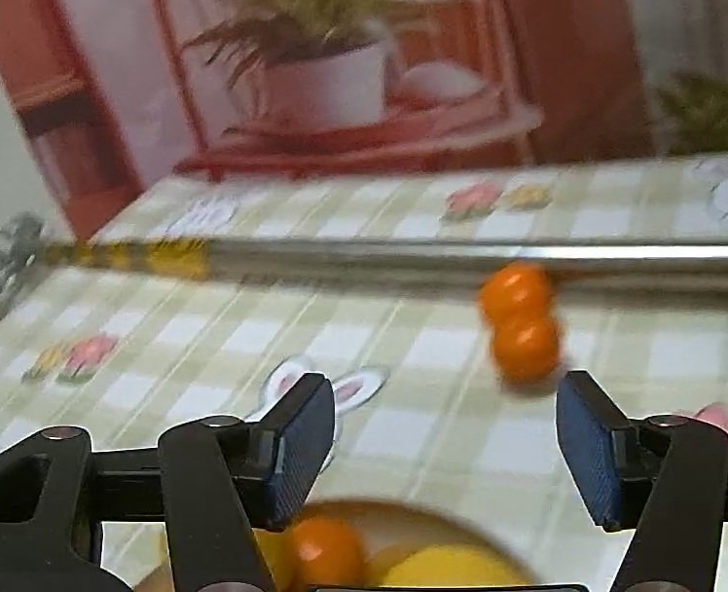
Which is farther out, point (272, 212) or point (378, 264)?
point (272, 212)

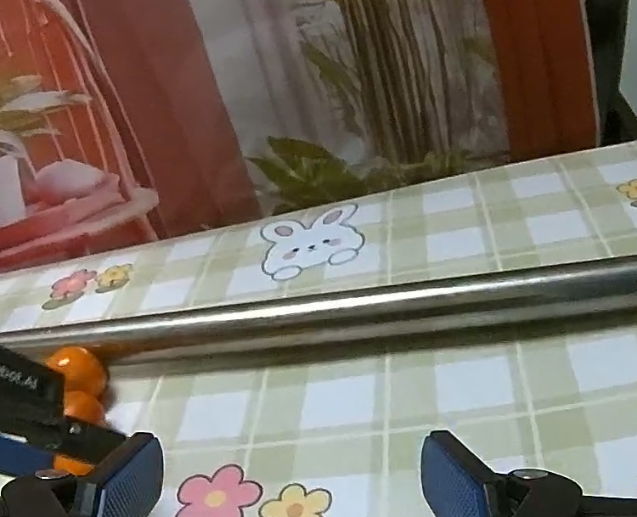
Which is farther out, point (197, 215) or point (449, 338)?
point (197, 215)

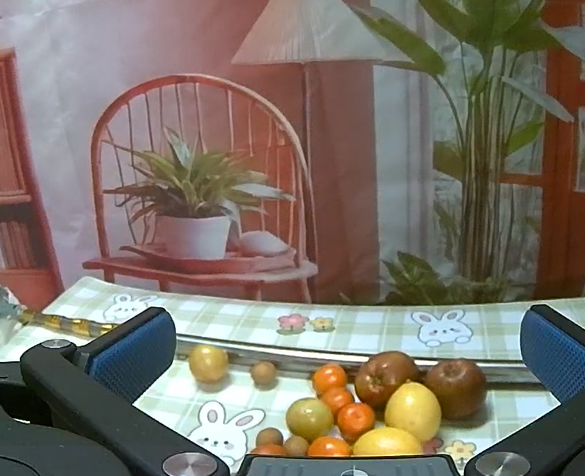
Which is farther out, point (502, 95) or point (102, 152)?
point (102, 152)

